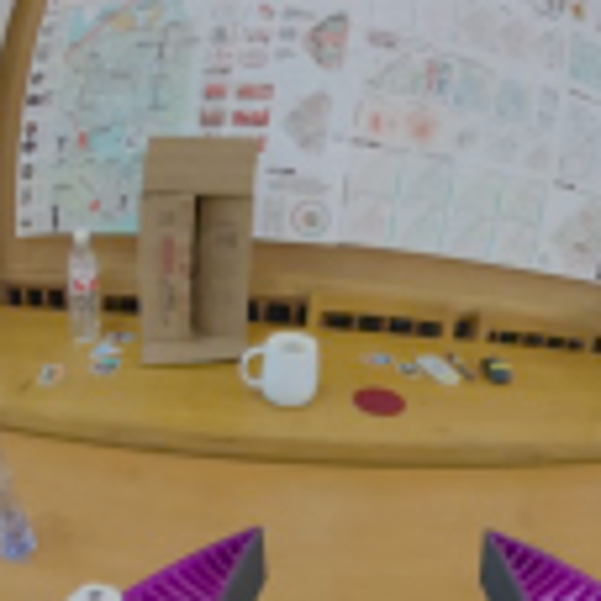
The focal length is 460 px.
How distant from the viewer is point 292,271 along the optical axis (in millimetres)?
1093

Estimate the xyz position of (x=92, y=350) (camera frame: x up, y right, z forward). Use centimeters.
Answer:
(-8.6, -42.1, 85.5)

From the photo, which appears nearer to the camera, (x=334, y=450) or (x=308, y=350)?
(x=334, y=450)

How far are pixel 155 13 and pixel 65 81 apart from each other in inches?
10.60

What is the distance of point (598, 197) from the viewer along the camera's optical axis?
1.00 m

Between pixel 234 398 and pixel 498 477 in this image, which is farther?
pixel 234 398

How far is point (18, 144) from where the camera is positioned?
38.23 inches

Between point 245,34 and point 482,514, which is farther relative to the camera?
point 245,34

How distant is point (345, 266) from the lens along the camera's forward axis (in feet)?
3.57

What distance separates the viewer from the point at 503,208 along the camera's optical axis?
3.345 ft

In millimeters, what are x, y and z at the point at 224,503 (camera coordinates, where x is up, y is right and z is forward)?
(-264, -109, 567)

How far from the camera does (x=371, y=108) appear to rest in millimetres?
961

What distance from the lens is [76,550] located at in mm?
451

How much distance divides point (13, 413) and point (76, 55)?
83.7cm

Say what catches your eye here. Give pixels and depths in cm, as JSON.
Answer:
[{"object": "back counter", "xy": [524, 398], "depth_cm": 80.9}, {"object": "slim bottle", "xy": [86, 297], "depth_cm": 86.0}, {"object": "cardboard box", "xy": [197, 224], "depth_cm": 89.1}, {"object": "whiteboard", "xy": [208, 50], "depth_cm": 92.4}, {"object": "white cup", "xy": [287, 371], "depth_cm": 70.2}]

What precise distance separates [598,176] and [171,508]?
46.76 inches

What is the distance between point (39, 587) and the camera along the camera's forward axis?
38.3 centimetres

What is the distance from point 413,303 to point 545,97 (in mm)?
618
